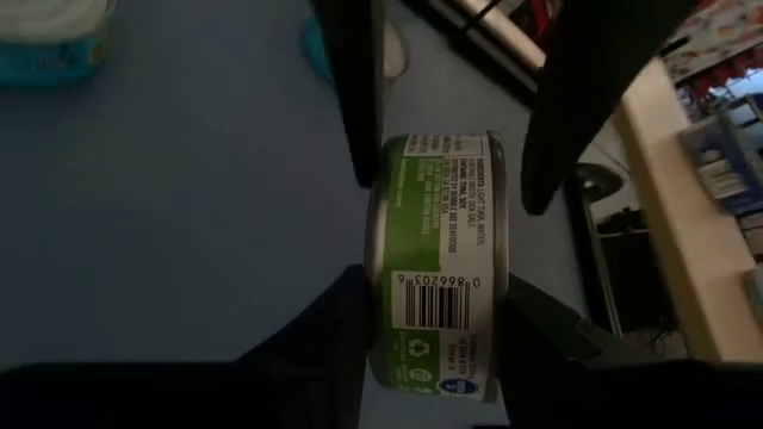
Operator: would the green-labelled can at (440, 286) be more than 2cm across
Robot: yep
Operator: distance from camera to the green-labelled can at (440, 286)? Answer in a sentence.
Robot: It's roughly 9.2cm from the lens.
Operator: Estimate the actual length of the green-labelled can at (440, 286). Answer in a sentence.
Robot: My estimate is 7.3cm.
